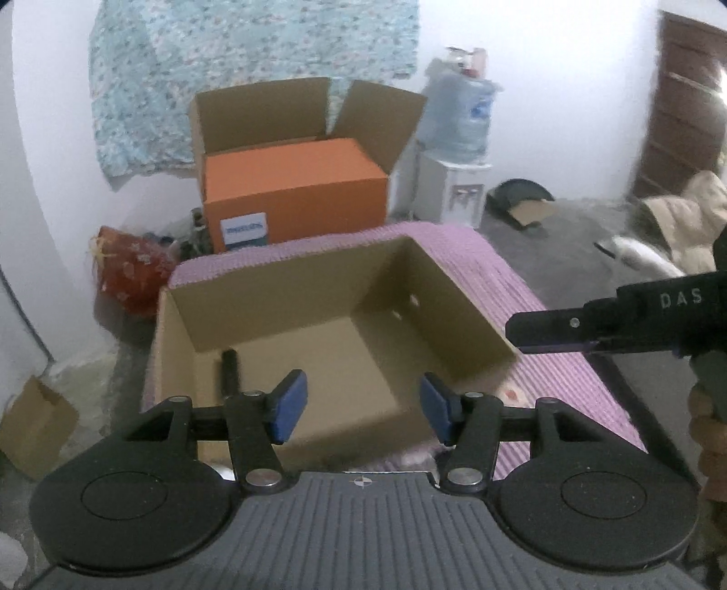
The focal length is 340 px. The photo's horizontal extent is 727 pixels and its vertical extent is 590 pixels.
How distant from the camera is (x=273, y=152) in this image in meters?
0.76

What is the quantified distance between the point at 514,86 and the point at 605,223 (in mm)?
1174

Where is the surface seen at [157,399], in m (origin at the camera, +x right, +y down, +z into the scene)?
(-0.161, 0.079, 0.222)

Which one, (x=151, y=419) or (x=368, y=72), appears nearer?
(x=151, y=419)

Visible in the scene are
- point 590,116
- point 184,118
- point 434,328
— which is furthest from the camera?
point 590,116

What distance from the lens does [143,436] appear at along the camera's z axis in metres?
0.07

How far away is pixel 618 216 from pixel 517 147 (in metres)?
1.17

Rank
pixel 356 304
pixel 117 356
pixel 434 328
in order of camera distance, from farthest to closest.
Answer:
pixel 117 356 > pixel 356 304 > pixel 434 328

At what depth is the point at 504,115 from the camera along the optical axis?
1.51m

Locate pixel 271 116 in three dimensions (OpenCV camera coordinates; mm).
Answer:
(-279, -542, 888)

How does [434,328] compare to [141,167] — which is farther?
[141,167]

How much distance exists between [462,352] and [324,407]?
0.523ft

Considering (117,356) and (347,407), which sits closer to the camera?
(347,407)

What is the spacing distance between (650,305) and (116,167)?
4.987ft

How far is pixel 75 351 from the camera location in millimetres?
851

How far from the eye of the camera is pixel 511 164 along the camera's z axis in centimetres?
172.8

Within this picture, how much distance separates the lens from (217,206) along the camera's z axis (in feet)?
2.06

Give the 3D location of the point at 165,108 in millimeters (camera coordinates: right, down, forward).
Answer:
(-759, -721, 981)

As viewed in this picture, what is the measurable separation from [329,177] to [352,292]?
382 mm

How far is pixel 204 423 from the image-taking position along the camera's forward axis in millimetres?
86

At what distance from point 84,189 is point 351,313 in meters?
1.09

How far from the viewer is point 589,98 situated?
1.55 m

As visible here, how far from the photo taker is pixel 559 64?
136.4 centimetres
